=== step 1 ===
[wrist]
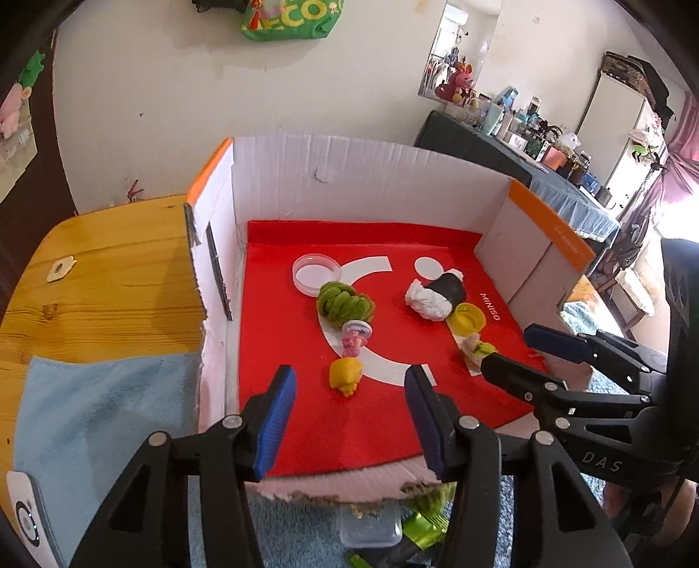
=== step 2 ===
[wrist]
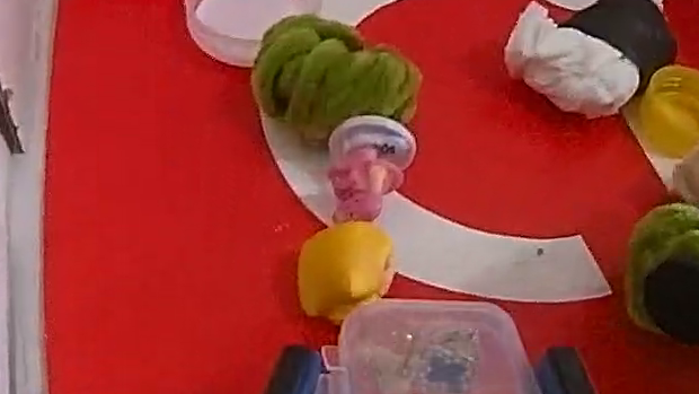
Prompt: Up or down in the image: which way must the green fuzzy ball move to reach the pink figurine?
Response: down

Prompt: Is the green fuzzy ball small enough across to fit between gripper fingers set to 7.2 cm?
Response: yes

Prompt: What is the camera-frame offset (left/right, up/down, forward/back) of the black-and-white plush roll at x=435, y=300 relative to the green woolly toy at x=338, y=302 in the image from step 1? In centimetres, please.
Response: 7.8 to the right, then 0.2 up, then 2.5 forward

